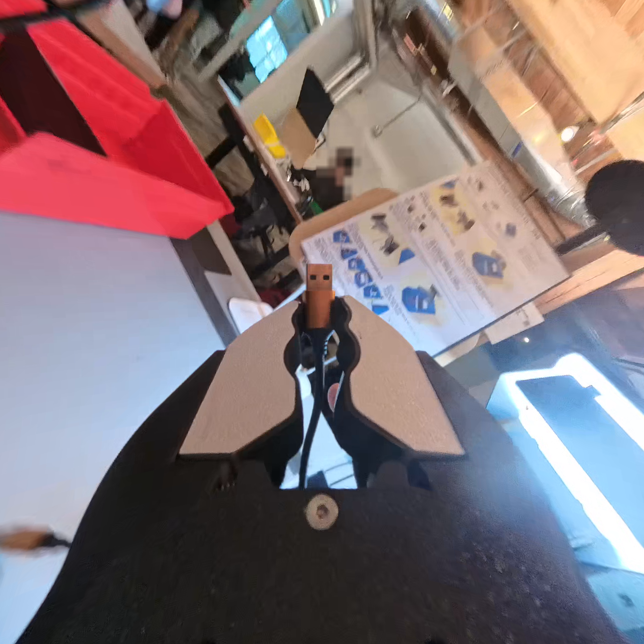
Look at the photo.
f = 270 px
1. How far back from the lens is pixel (174, 227)? No need to be exact.
42 centimeters
2. Is it pixel (289, 105) or pixel (621, 475) that's farther from the camera?
pixel (289, 105)
3. Is pixel (194, 399) more in the foreground than pixel (55, 31)? Write 1 for yes and 0 for no.
1
4. how far apart pixel (621, 475) and pixel (194, 399)
No need to be exact.
41 centimeters
5. Are the camera and pixel (267, 494) separated by more than 2.2 centimeters? Write 1 for yes and 0 for no.
1
6. please estimate depth for pixel (157, 82)
No need to be exact.
65 centimeters
7. Distance of pixel (157, 82) relative to pixel (289, 105)? No need to be exact.
509 centimeters
